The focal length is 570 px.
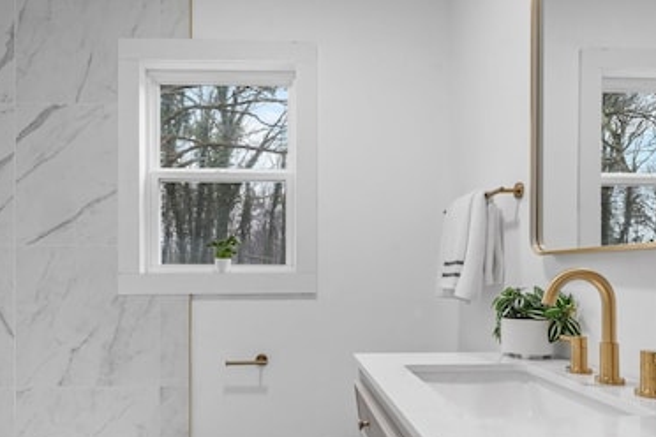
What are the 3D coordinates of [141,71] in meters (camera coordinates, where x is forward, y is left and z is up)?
(2.48, 0.79, 0.62)

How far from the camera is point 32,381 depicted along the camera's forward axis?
2.32 m

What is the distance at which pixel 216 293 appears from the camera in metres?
2.38

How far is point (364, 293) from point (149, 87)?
4.28 feet

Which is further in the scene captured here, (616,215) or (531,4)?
(531,4)

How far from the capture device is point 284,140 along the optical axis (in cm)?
260

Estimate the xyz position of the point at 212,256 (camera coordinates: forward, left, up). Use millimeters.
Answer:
(2516, 512, -174)

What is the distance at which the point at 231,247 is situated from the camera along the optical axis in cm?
244

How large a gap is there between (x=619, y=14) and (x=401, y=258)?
136 centimetres

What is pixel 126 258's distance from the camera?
2.38m

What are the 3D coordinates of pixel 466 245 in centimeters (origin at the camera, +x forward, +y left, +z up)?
(188, -45, -9)

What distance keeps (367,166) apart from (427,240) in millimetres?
411

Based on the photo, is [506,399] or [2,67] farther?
[2,67]

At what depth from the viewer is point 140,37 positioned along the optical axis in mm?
2460

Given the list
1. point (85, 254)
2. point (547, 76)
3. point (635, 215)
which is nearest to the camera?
point (635, 215)

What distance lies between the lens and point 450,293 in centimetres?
199

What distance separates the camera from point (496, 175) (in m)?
1.95

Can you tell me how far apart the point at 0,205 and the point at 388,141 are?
165 centimetres

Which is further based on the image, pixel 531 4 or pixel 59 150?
pixel 59 150

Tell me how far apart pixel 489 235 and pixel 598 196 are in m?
0.53

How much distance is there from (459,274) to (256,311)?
0.92m

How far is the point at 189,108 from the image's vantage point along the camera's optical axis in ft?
8.53

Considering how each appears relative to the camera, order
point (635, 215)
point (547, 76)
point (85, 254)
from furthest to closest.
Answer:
point (85, 254)
point (547, 76)
point (635, 215)
